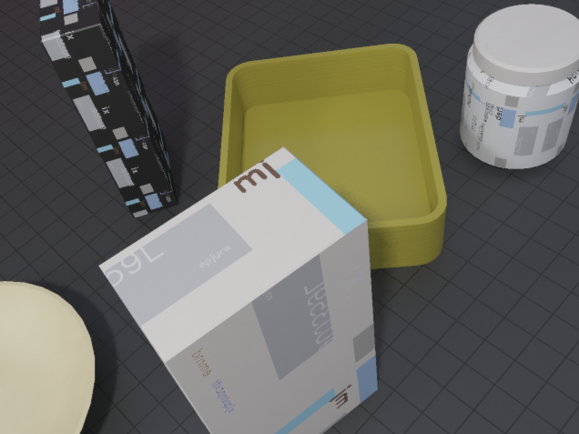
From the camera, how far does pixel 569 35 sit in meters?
0.431

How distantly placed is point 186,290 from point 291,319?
0.164 feet

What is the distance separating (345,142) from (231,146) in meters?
0.097

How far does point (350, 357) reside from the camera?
0.340 meters

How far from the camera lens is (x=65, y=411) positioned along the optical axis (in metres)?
0.407

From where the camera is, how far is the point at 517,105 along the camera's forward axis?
1.434 ft

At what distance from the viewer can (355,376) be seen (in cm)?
36.1

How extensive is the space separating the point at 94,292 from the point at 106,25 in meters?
0.194

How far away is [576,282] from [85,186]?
1.277 ft

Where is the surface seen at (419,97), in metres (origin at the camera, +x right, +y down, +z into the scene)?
(0.097, -0.090, 0.485)

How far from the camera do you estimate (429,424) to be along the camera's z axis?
0.382m

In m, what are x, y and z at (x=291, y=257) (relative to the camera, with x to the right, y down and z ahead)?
(0.001, 0.016, 0.255)

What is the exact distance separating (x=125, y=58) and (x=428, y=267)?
0.850 ft

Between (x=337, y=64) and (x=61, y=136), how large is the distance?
10.33 inches

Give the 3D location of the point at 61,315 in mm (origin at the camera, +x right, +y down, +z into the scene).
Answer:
(-156, 67, 432)

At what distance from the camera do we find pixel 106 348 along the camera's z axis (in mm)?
442

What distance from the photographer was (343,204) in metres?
0.268

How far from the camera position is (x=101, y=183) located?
54.3 cm
